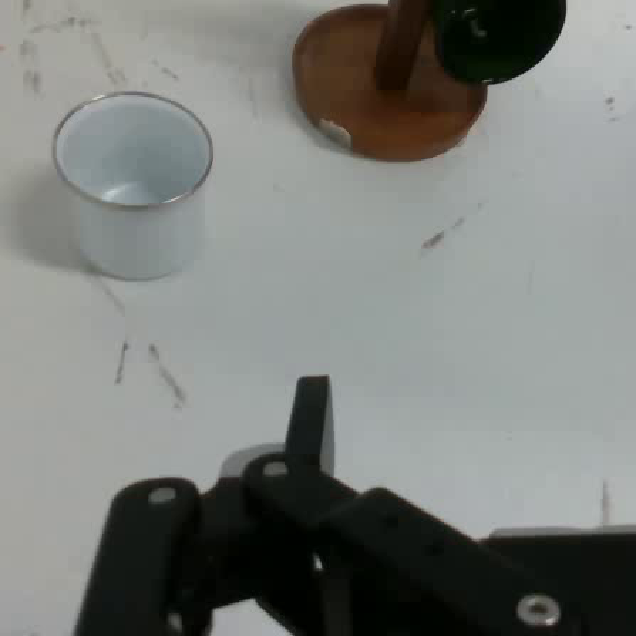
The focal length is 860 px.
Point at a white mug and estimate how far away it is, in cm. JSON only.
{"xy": [134, 155], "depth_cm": 53.1}
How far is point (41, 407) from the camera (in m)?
0.483
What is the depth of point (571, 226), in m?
0.630
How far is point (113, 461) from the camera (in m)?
0.475
